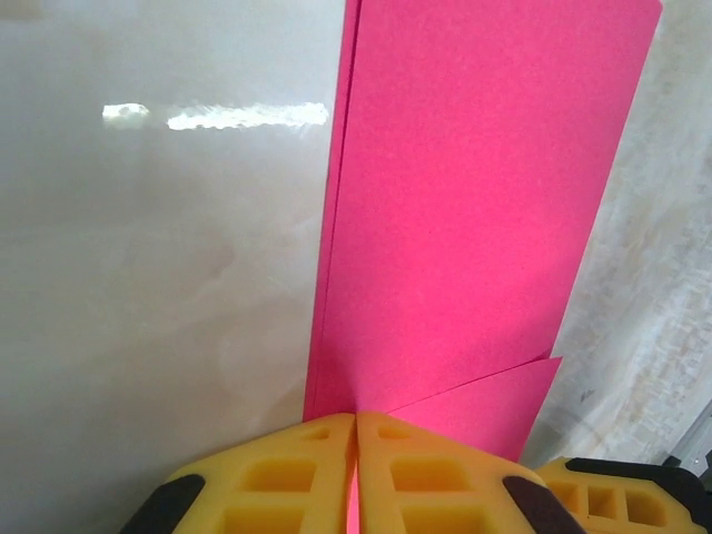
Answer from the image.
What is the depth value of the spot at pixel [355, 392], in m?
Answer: Close to 0.088 metres.
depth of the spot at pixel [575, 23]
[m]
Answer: The depth is 0.093 metres.
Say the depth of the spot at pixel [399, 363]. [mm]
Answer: Looks like 92 millimetres.
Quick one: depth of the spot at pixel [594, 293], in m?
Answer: Somewhere near 0.159 metres.
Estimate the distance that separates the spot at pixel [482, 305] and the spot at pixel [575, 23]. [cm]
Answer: ~6.5 centimetres
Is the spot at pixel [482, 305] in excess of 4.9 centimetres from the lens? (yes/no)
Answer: Yes.
